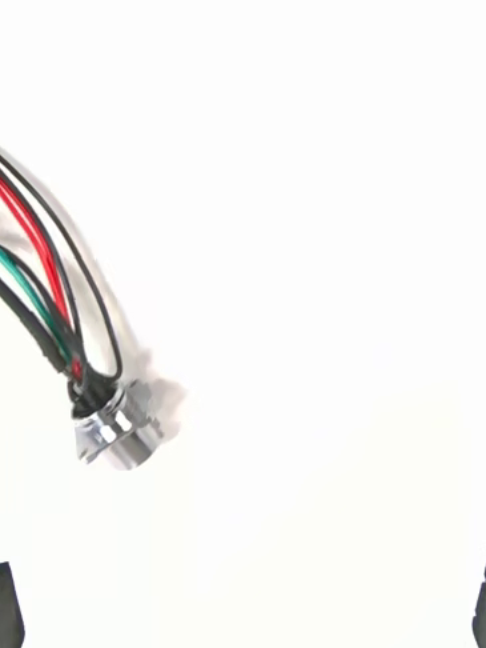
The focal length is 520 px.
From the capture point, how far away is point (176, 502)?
222 millimetres

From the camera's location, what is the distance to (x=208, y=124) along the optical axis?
0.204 m

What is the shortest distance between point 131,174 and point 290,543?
0.169 metres

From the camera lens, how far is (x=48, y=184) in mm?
204

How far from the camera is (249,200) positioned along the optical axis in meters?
0.208

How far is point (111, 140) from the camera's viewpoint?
0.203 meters

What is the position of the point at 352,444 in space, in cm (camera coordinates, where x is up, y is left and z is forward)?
(-5.2, -4.7, 22.3)

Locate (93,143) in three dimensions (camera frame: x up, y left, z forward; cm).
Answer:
(6.9, 5.7, 20.3)

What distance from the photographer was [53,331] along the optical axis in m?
0.190

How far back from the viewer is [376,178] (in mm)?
210

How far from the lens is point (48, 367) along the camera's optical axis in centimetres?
21.2

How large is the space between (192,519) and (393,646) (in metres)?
0.115

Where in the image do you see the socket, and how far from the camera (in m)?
[112, 430], 0.188 m

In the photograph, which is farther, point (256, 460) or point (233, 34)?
point (256, 460)

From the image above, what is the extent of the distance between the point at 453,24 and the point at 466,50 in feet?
0.036

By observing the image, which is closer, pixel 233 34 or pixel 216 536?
pixel 233 34

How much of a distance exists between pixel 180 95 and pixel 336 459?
161 mm
